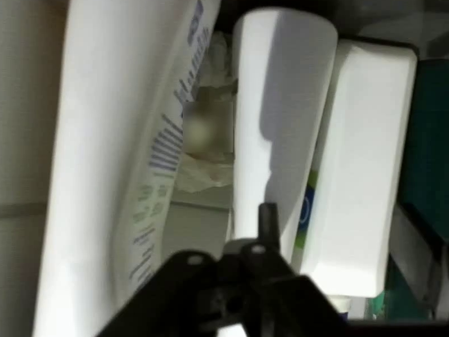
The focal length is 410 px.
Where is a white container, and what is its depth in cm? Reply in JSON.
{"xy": [365, 119], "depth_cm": 21.2}
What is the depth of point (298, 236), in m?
0.21
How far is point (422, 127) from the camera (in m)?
0.23
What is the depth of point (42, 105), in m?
0.14
